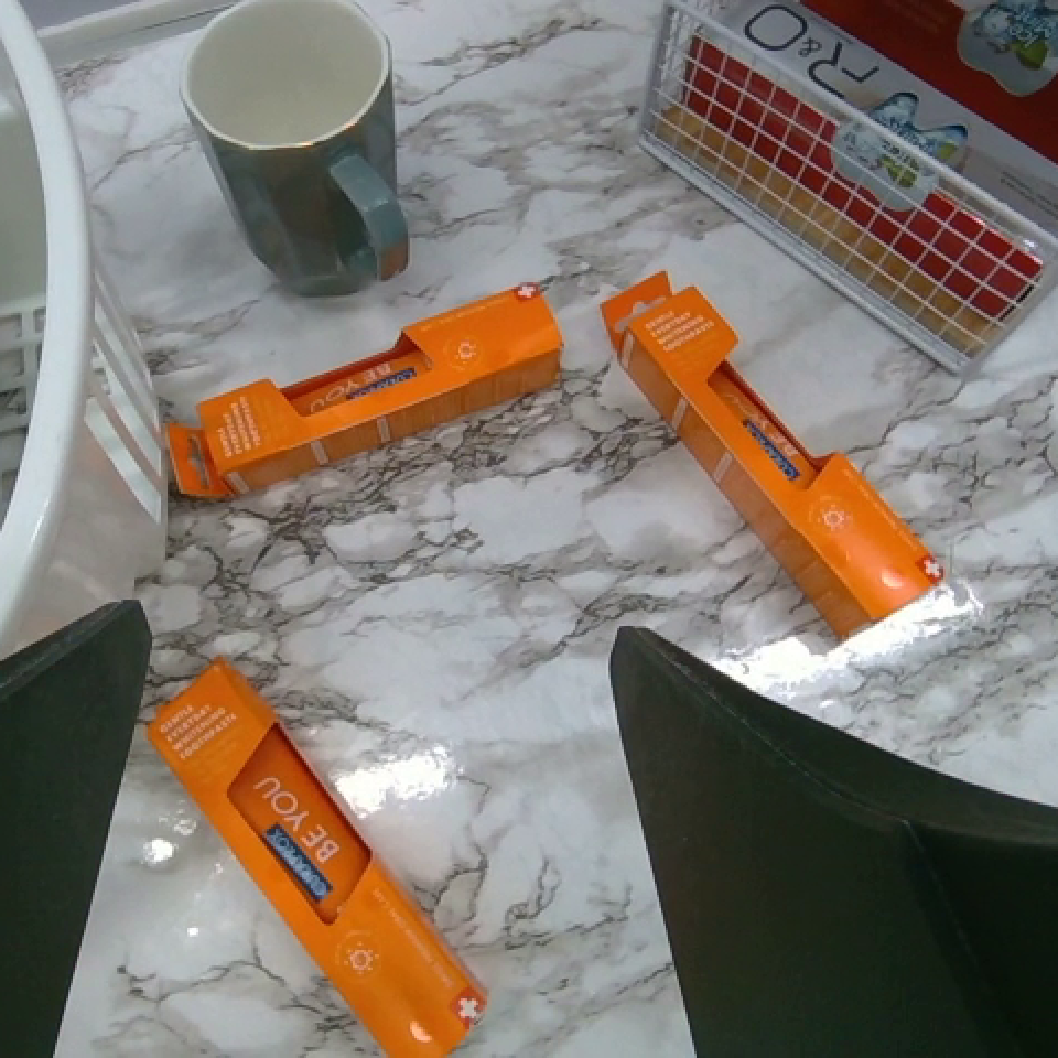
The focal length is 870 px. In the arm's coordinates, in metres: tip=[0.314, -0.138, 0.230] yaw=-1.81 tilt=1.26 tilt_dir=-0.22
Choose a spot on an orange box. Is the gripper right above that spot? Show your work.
Orange box: at (415, 997)
Going straight down, the gripper lands at: (429, 787)
Error right in the image ≈ -0.004 m
Error up in the image ≈ -0.073 m
Image right, in the arm's axes = (cos(yaw), sin(yaw)) = (cos(-1.81), sin(-1.81)) = (-0.237, -0.972)
Image up, in the arm's axes = (-sin(yaw), cos(yaw)) = (0.972, -0.237)
Move = error right · image right + error up · image up = -0.004 · (-0.237, -0.972) + (-0.073) · (0.972, -0.237) = (-0.070, 0.021) m
New position = tip + move = (0.314, -0.138) + (-0.070, 0.021) = (0.244, -0.117) m
Length of the move = √((-0.070)² + 0.021²) = 0.073 m
Lined up (within 0.02 m)? 0.073 ≥ 0.02, so no
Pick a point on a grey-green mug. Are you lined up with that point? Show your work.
Grey-green mug: at (289, 78)
Going straight down, the gripper lands at: (429, 787)
Error right in the image ≈ -0.047 m
Error up in the image ≈ 0.269 m
Image right, in the arm's axes = (cos(yaw), sin(yaw)) = (cos(-1.81), sin(-1.81)) = (-0.237, -0.972)
Image up, in the arm's axes = (-sin(yaw), cos(yaw)) = (0.972, -0.237)
Move = error right · image right + error up · image up = -0.047 · (-0.237, -0.972) + 0.269 · (0.972, -0.237) = (0.273, -0.018) m
New position = tip + move = (0.314, -0.138) + (0.273, -0.018) = (0.587, -0.156) m
Length of the move = √(0.273² + (-0.018)²) = 0.274 m
Lined up (within 0.02 m)? 0.274 ≥ 0.02, so no
